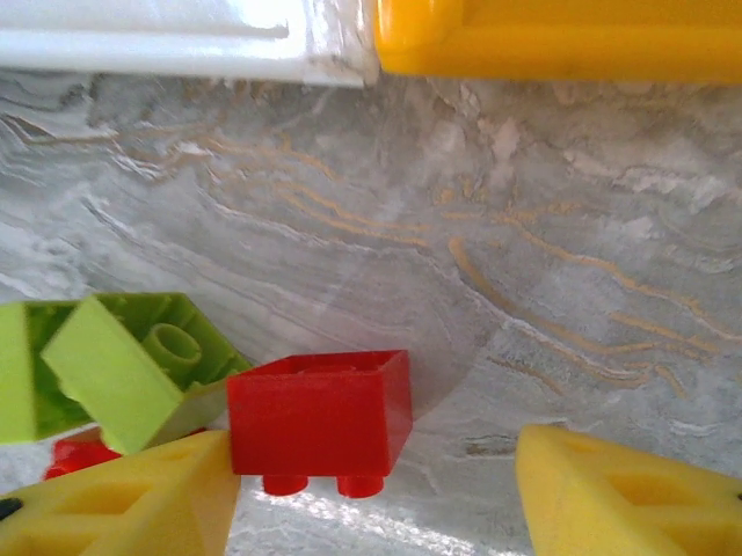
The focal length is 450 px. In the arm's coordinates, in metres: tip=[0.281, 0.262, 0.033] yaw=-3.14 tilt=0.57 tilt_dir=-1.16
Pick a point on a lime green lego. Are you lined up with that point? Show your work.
Lime green lego: pixel (37, 411)
Spot straight below the gripper: (377, 449)
Offset right in the picture ≈ -0.075 m
Offset up in the picture ≈ 0.008 m
Picture right, in the arm's axes = (cos(yaw), sin(yaw)) = (cos(-3.14), sin(-3.14)) = (-1.000, -0.002)
Picture up, in the arm's axes = (-sin(yaw), cos(yaw)) = (0.002, -1.000)
Move = offset right * picture right + offset up * picture up = -0.075 * (-1.000, -0.002) + 0.008 * (0.002, -1.000) = (0.075, -0.008) m
New position = tip + move = (0.281, 0.262) + (0.075, -0.008) = (0.356, 0.254) m
Distance to move = sqrt(0.075^2 + (-0.008)^2) = 0.075 m
Lined up (within 0.02 m)? 0.075 >= 0.02, so no
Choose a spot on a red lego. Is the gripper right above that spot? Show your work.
Red lego: pixel (310, 416)
Spot straight below the gripper: (377, 449)
Offset right in the picture ≈ -0.010 m
Offset up in the picture ≈ 0.009 m
Picture right, in the arm's axes = (cos(yaw), sin(yaw)) = (cos(-3.14), sin(-3.14)) = (-1.000, -0.002)
Picture up, in the arm's axes = (-sin(yaw), cos(yaw)) = (0.002, -1.000)
Move = offset right * picture right + offset up * picture up = -0.010 * (-1.000, -0.002) + 0.009 * (0.002, -1.000) = (0.010, -0.009) m
New position = tip + move = (0.281, 0.262) + (0.010, -0.009) = (0.291, 0.253) m
Distance to move = sqrt(0.010^2 + (-0.009)^2) = 0.013 m
Lined up (within 0.02 m)? 0.013 < 0.02, so yes
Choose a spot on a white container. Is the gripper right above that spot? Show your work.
White container: pixel (303, 41)
Spot straight below the gripper: (377, 449)
Offset right in the picture ≈ -0.008 m
Offset up in the picture ≈ 0.079 m
Picture right, in the arm's axes = (cos(yaw), sin(yaw)) = (cos(-3.14), sin(-3.14)) = (-1.000, -0.002)
Picture up, in the arm's axes = (-sin(yaw), cos(yaw)) = (0.002, -1.000)
Move = offset right * picture right + offset up * picture up = -0.008 * (-1.000, -0.002) + 0.079 * (0.002, -1.000) = (0.008, -0.079) m
New position = tip + move = (0.281, 0.262) + (0.008, -0.079) = (0.289, 0.183) m
Distance to move = sqrt(0.008^2 + (-0.079)^2) = 0.079 m
Lined up (within 0.02 m)? 0.079 >= 0.02, so no
